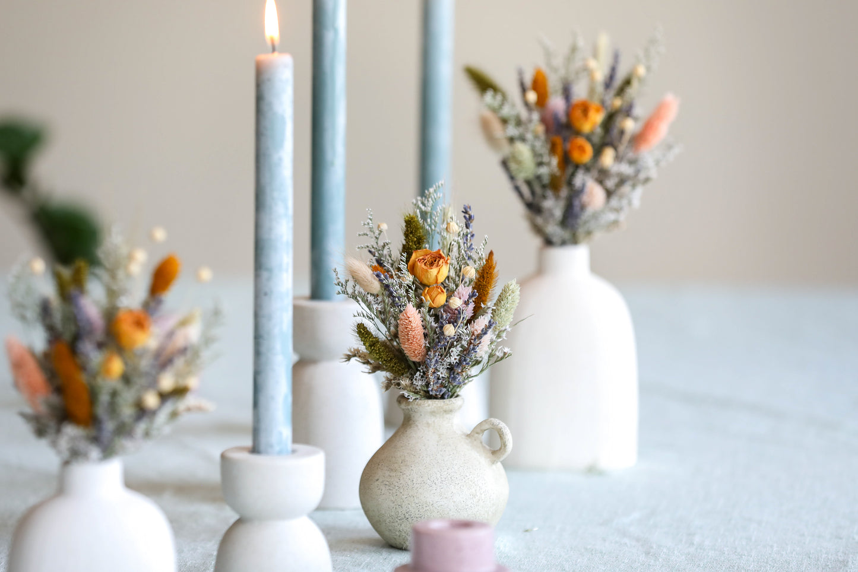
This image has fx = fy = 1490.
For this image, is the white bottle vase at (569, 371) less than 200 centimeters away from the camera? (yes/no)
Yes

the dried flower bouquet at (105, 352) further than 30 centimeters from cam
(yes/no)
Yes

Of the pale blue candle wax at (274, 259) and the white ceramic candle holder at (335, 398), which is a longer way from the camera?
The white ceramic candle holder.

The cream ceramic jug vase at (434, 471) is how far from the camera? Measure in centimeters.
The cream ceramic jug vase at (434, 471) sits about 93.8 centimeters away.

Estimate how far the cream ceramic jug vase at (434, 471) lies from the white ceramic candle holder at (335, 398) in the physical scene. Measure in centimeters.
Approximately 15.0 centimeters.

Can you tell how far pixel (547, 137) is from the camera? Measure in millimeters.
The depth is 1203 millimeters.

